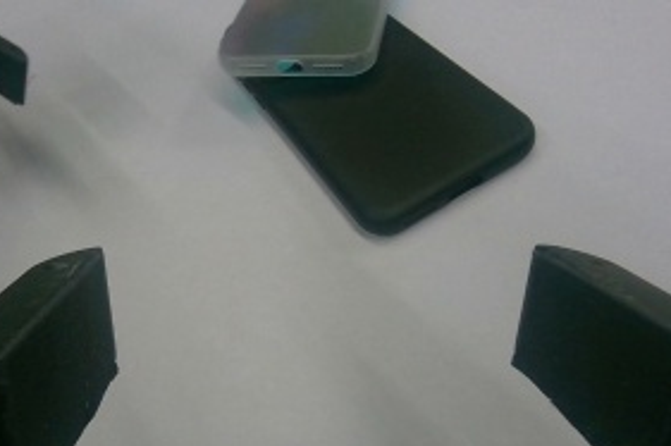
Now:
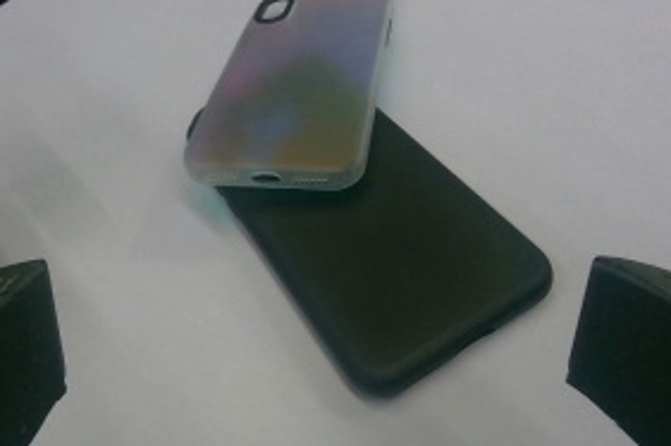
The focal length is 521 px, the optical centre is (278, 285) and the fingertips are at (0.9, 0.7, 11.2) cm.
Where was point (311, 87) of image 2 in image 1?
out of view
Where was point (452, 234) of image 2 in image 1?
[450, 107]
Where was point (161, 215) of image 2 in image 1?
[196, 112]
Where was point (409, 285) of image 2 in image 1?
[411, 146]
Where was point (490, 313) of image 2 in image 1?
[480, 164]
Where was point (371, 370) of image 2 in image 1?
[374, 211]
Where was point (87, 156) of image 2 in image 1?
[130, 70]
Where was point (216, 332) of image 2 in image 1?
[244, 198]
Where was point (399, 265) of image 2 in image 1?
[403, 132]
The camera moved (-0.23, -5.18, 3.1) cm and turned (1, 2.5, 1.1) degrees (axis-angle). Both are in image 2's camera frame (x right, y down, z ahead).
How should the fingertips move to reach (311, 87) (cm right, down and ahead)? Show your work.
Same point in image 1: out of view, so can't triangulate
Depth by eye ≈ 22.4 cm
Right of the camera = (x − centre x) × depth / focal length = (311 − 278) × 22.4 / 521 = 1.4 cm
Down from the camera = (y − centre y) × depth / focal length = (87 − 285) × 22.4 / 521 = -8.5 cm
Offset = (right, down, depth) − fingertips = (1.4, -8.5, 22.4) − (0.9, 0.7, 11.2) = (0.5, -9.2, 11.2) cm
Between the fingers? no
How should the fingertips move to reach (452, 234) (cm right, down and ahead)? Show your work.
Same point in image 1: (450, 107)
Lens distortion: small
Without the rotation = (450, 107) rotated by (-1, -2.5, -1.1) degrees = (421, 116)
Parallax in y = 116 − 234 = -118 px
Pixels from centre = 116 − 285 = -169 px
Depth = (focal length × move down − pixels from centre × move ahead) / parallax = (521 × (-5.18) − (-169) × 3.1) / (-118) = (-2698.78 − (-523.9)) / (-118) = -2174.88 / (-118) = 18.4 cm
Right of the camera = (x − centre x) × depth / focal length = (452 − 278) × 18.4 / 521 = 6.1 cm
Down from the camera = (y − centre y) × depth / focal length = (234 − 285) × 18.4 / 521 = -1.8 cm
Offset = (right, down, depth) − fingertips = (6.1, -1.8, 18.4) − (0.9, 0.7, 11.2) = (5.2, -2.5, 7.2) cm
Between the fingers? no
